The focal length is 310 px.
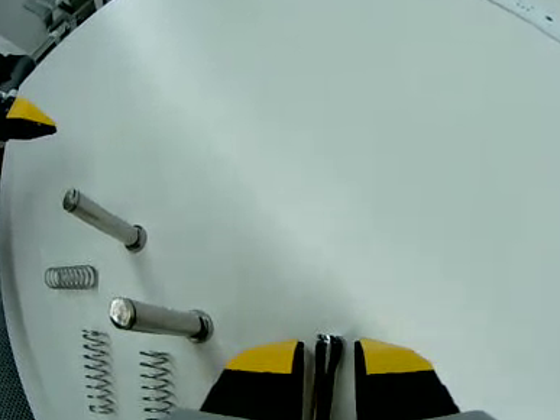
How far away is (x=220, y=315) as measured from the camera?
0.15m

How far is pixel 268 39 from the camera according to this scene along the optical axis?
0.23 metres

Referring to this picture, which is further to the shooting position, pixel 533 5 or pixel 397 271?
pixel 533 5

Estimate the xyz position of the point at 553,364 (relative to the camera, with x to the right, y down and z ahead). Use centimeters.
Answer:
(12.9, 8.0, 8.9)

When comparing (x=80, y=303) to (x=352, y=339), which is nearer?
(x=352, y=339)

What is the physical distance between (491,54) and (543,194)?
125 mm

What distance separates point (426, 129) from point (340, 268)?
9.6cm

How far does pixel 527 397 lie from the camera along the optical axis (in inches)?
3.47

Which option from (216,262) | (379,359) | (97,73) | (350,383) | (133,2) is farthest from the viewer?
(133,2)

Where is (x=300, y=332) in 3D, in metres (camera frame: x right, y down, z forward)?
(0.008, 0.057, 0.135)

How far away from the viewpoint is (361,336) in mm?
127

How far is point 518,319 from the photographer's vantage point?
106 millimetres

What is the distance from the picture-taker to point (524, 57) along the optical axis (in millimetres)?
163

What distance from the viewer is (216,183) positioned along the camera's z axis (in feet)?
0.60

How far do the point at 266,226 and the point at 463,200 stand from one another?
0.10 meters

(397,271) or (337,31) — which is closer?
(397,271)

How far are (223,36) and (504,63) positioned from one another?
247 millimetres

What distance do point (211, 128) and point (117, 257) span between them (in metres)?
0.11

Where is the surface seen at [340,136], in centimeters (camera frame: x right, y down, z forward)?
(3.5, -4.3, 17.3)

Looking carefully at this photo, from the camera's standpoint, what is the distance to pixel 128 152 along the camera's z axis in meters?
0.22

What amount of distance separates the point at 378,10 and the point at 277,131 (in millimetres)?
158

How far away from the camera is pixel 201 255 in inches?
6.50

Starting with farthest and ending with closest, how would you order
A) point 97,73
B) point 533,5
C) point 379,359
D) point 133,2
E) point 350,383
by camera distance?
point 133,2, point 97,73, point 533,5, point 350,383, point 379,359
